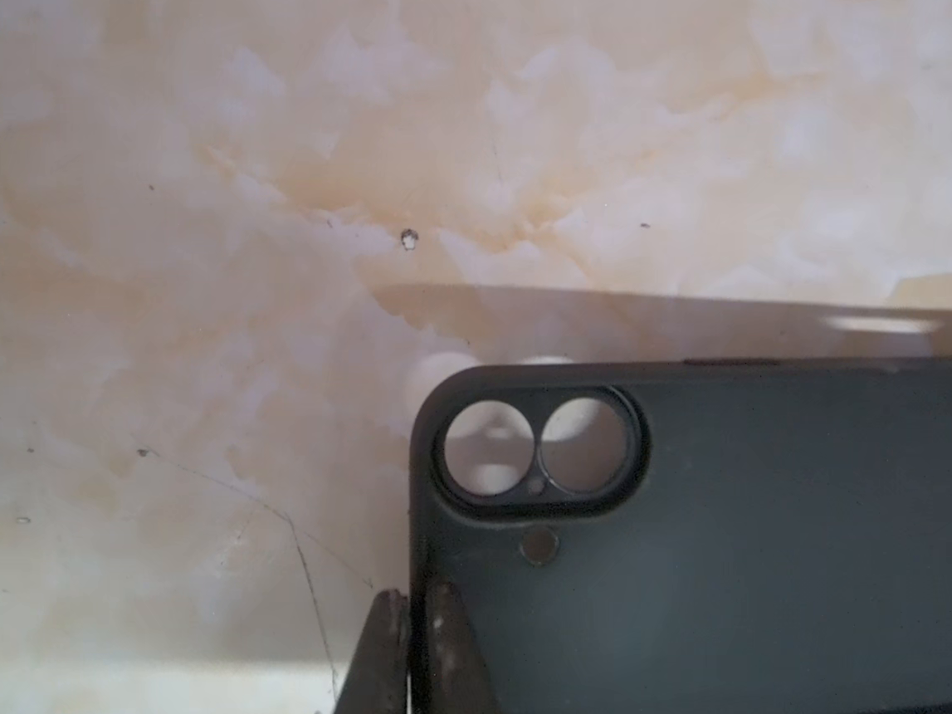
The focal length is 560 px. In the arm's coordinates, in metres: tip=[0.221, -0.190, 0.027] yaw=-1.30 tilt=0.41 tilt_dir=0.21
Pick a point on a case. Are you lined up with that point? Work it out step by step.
Case: at (813, 564)
Where the gripper would land: (403, 569)
Error right in the image ≈ 0.080 m
Error up in the image ≈ 0.003 m
Image right, in the arm's axes = (cos(yaw), sin(yaw)) = (cos(-1.30), sin(-1.30)) = (0.267, -0.964)
Image up, in the arm's axes = (-sin(yaw), cos(yaw)) = (0.964, 0.267)
Move = error right · image right + error up · image up = 0.080 · (0.267, -0.964) + 0.003 · (0.964, 0.267) = (0.024, -0.076) m
New position = tip + move = (0.221, -0.190) + (0.024, -0.076) = (0.245, -0.266) m
Distance to move = √(0.024² + (-0.076)²) = 0.080 m
Lined up (within 0.02 m)? 0.080 ≥ 0.02, so no
